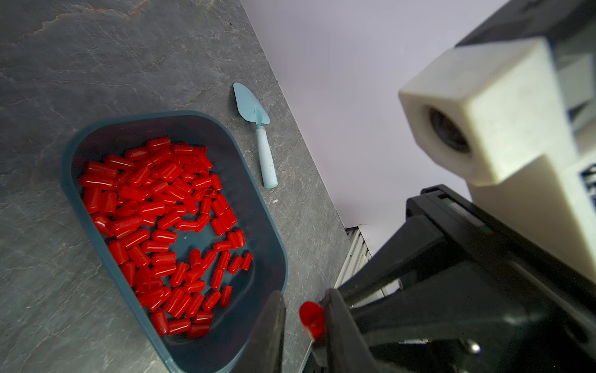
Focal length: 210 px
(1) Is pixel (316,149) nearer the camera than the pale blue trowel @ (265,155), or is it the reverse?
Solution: The pale blue trowel @ (265,155) is the nearer one.
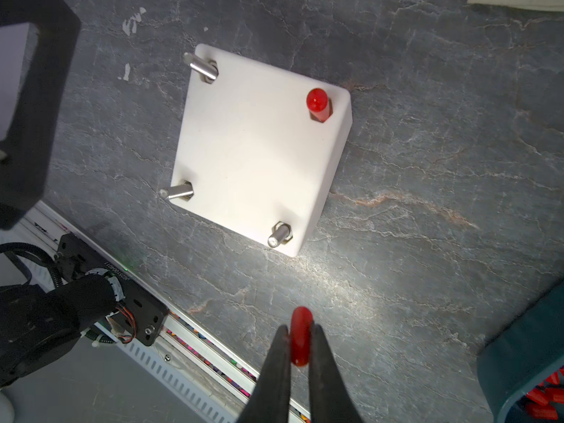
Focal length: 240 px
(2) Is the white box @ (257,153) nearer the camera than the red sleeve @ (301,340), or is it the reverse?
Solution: The red sleeve is the nearer one.
